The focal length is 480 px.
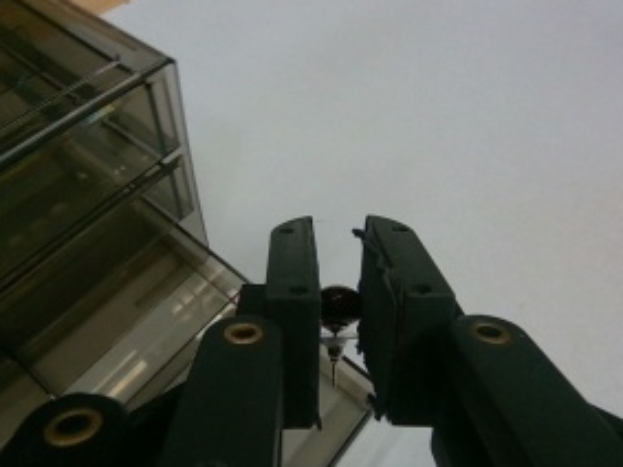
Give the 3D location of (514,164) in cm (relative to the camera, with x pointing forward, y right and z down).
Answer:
(26.5, 11.0, -3.8)

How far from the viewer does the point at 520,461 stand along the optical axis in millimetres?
51

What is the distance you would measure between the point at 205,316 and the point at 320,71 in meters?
0.172

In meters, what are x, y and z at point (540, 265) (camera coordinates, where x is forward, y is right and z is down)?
(0.229, 0.108, 0.015)

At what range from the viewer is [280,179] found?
24.5 cm

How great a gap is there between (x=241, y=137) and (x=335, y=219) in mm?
71

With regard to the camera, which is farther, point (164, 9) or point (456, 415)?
point (164, 9)

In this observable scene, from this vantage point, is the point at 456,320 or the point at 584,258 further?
the point at 584,258

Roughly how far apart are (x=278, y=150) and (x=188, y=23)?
4.95 inches

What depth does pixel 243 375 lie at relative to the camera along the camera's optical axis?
0.199 ft

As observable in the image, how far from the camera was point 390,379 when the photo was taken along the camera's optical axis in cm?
7.7

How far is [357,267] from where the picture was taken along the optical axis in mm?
220

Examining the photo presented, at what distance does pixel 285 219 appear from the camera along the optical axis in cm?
23.2

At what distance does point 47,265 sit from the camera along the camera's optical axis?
137 millimetres

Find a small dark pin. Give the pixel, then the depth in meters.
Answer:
[337, 305], 0.094 meters

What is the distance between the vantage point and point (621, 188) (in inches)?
10.28

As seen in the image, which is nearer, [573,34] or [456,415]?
[456,415]

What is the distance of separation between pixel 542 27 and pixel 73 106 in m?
0.333
